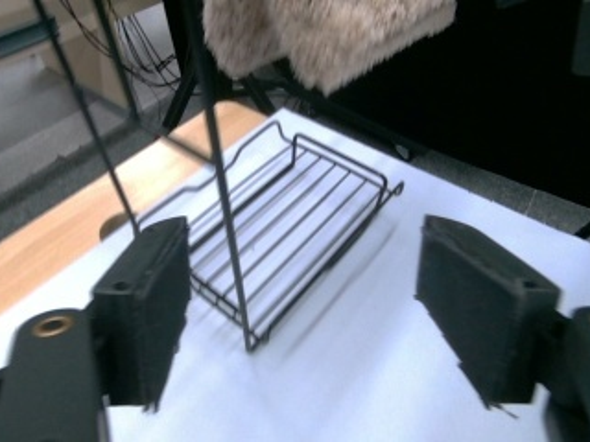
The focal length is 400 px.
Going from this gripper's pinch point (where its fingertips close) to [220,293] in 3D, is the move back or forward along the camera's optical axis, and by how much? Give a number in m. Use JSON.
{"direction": "forward", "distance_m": 0.211}

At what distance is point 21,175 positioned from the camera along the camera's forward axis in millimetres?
1273

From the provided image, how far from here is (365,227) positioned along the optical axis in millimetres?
396

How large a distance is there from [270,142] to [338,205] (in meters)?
0.121

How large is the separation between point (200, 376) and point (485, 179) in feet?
3.995

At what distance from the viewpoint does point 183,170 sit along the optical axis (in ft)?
1.500

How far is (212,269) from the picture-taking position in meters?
0.353

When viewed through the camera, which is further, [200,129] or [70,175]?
[70,175]

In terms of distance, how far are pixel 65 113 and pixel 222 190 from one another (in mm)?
1660

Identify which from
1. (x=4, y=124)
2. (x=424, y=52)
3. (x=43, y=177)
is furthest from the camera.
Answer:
(x=4, y=124)

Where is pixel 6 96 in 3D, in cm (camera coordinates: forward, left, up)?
(157.3, 120.6, 52.1)

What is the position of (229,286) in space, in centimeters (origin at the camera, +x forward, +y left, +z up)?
(34.2, 5.7, -5.6)

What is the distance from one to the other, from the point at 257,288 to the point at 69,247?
19.8 centimetres

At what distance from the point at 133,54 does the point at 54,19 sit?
410mm

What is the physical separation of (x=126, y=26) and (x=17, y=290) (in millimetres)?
1429

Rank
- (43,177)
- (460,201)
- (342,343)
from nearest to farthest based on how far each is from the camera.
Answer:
1. (342,343)
2. (460,201)
3. (43,177)

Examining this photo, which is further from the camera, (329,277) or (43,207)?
(43,207)

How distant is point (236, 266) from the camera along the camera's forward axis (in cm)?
21.1

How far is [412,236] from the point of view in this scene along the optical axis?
1.288ft

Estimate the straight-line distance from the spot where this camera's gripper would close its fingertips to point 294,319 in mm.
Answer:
224

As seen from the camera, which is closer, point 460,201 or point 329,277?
point 329,277

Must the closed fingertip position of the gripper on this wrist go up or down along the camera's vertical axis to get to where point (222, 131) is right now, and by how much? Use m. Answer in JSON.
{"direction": "up", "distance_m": 0.121}

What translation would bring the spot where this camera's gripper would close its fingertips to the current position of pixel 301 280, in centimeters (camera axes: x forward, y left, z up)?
(23.7, -0.4, -4.5)

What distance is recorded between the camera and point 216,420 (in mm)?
271

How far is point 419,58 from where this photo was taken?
1168 millimetres

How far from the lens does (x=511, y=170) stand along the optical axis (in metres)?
1.253

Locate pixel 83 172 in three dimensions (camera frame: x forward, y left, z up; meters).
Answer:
(1.304, 0.717, 0.166)
